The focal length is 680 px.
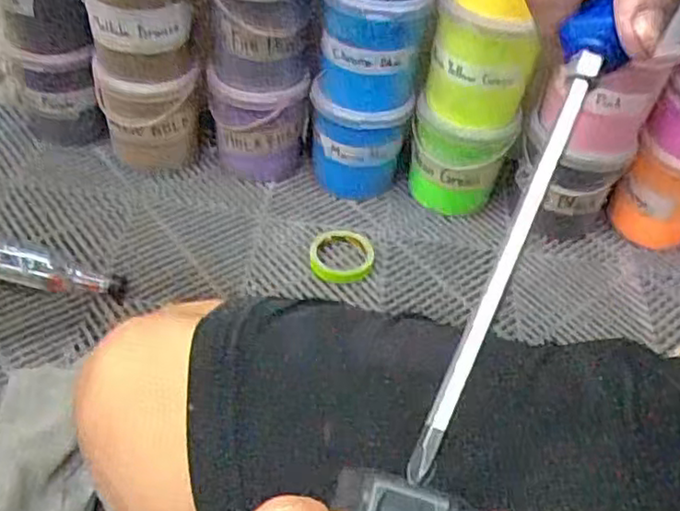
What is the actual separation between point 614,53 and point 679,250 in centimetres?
96.0

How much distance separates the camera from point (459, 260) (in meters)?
1.03

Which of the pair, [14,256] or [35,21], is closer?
[14,256]

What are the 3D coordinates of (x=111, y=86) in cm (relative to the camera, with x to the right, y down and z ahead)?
(-34.6, -25.7, 102.8)

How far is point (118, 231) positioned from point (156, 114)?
19.0 centimetres

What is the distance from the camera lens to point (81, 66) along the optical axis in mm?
1053

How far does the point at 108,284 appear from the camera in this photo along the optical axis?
0.94 m

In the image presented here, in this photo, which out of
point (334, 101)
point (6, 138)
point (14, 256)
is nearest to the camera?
point (14, 256)

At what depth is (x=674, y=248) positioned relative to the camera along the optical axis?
3.530ft

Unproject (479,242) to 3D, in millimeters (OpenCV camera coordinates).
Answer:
(218, -21, 1054)

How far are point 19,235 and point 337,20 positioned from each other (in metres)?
0.55

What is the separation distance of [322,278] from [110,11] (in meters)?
0.48

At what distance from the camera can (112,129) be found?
1070mm

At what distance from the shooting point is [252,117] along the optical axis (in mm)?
1054

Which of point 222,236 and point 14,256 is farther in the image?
point 222,236

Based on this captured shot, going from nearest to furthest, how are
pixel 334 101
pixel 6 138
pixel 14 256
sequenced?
pixel 14 256
pixel 334 101
pixel 6 138

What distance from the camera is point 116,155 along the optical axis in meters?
1.10

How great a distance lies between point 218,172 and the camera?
110.8cm

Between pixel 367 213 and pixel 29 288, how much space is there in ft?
1.68

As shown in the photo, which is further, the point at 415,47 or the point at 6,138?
the point at 6,138

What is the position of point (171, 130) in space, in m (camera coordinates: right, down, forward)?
(-0.267, -0.198, 1.073)

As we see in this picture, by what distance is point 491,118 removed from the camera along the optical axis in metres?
0.98

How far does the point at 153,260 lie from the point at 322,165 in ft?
1.00
